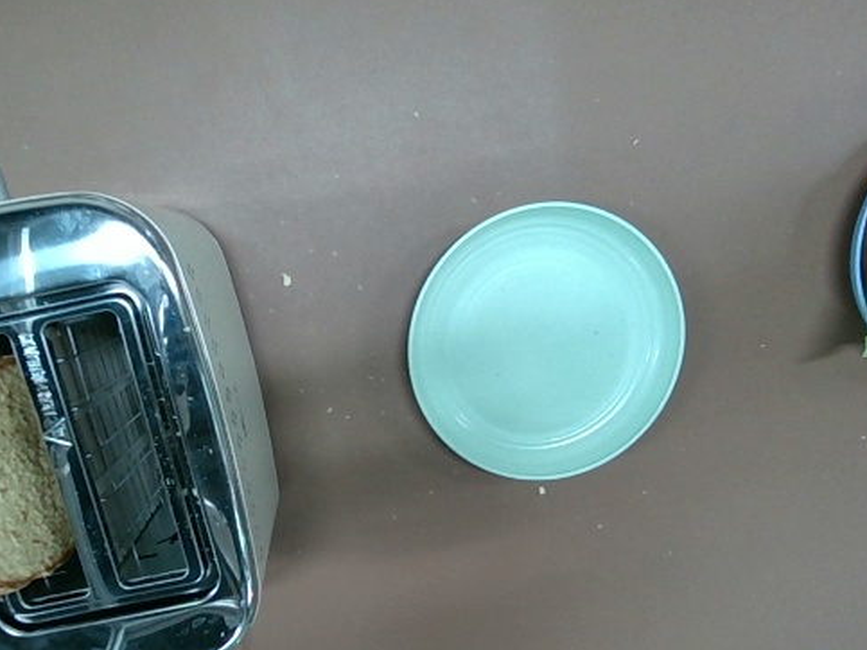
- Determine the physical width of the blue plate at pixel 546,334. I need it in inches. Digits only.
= 7.8
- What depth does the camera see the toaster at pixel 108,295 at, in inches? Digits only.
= 12.5
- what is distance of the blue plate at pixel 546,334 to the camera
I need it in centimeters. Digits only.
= 51.1
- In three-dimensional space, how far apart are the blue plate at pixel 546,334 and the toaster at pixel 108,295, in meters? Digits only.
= 0.321
